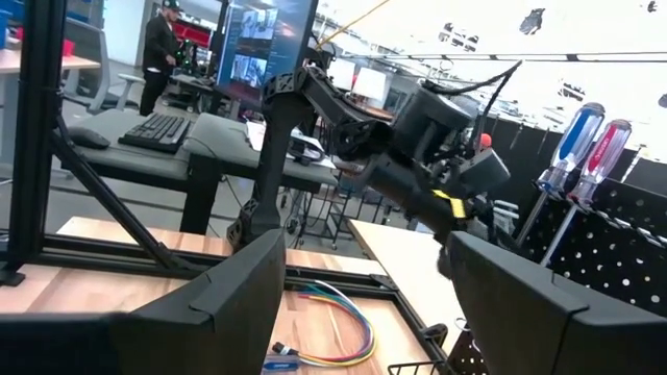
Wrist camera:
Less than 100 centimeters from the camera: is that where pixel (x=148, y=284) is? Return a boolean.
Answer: true
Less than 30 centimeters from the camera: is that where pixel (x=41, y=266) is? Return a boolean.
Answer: false
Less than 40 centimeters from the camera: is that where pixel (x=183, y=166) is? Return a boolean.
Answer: false
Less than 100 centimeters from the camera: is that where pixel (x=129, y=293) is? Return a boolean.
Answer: true
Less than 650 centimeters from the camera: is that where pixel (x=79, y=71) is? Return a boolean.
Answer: true
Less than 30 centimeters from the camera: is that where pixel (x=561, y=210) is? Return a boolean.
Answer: false
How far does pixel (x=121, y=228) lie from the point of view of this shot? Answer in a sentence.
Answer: The z-distance from the camera to pixel (x=121, y=228) is 71.3 centimeters.
